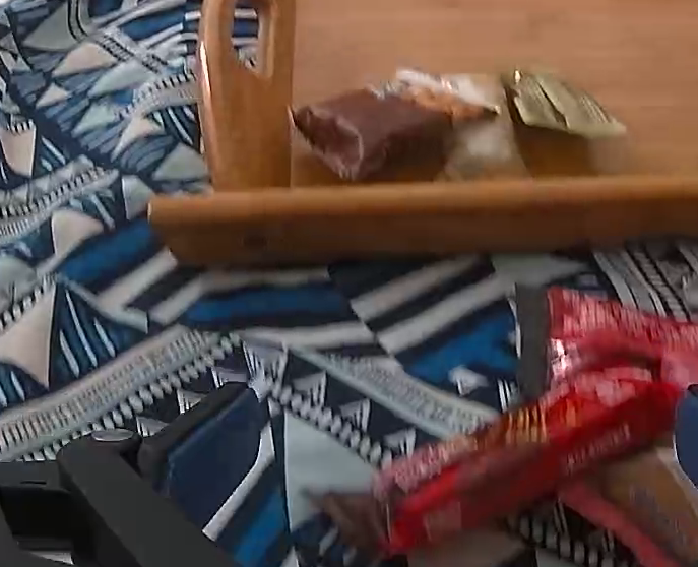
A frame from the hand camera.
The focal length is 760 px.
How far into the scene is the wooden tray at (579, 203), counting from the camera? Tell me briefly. Somewhere near 9.1 inches.
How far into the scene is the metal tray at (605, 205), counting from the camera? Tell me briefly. I'd need a view that shows the metal tray, and this one doesn't.
